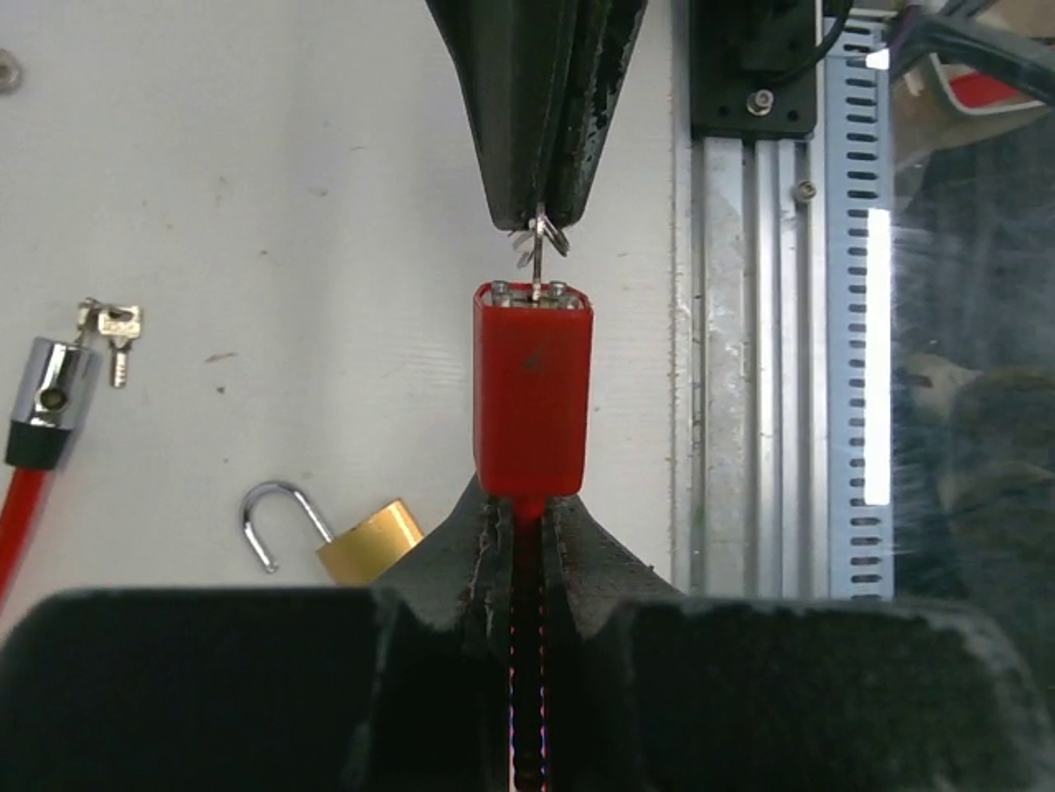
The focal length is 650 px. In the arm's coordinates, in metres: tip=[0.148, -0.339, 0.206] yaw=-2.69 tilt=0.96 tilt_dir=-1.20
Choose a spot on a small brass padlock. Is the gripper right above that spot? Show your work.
Small brass padlock: at (365, 551)
Spot straight below the gripper: (495, 467)
Offset right in the image ≈ -0.063 m
Offset up in the image ≈ -0.041 m
Image right, in the arm's axes = (cos(yaw), sin(yaw)) = (cos(-2.69), sin(-2.69)) = (-0.900, -0.436)
Image up, in the arm's axes = (-sin(yaw), cos(yaw)) = (0.436, -0.900)
Move = offset right × image right + offset up × image up = -0.063 × (-0.900, -0.436) + (-0.041) × (0.436, -0.900) = (0.039, 0.064) m
Goal = tip + move = (0.148, -0.339) + (0.039, 0.064) = (0.187, -0.275) m
Length of the move = √(0.039² + 0.064²) = 0.075 m
Lined up (within 0.02 m)? 0.075 ≥ 0.02, so no
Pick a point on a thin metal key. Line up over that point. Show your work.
Thin metal key: at (119, 325)
Spot straight below the gripper: (495, 467)
Offset right in the image ≈ -0.186 m
Offset up in the image ≈ 0.069 m
Image right, in the arm's axes = (cos(yaw), sin(yaw)) = (cos(-2.69), sin(-2.69)) = (-0.900, -0.436)
Image up, in the arm's axes = (-sin(yaw), cos(yaw)) = (0.436, -0.900)
Move = offset right × image right + offset up × image up = -0.186 × (-0.900, -0.436) + 0.069 × (0.436, -0.900) = (0.197, 0.019) m
Goal = tip + move = (0.148, -0.339) + (0.197, 0.019) = (0.345, -0.320) m
Length of the move = √(0.197² + 0.019²) = 0.198 m
Lined up before moving (within 0.02 m)? 0.198 ≥ 0.02, so no
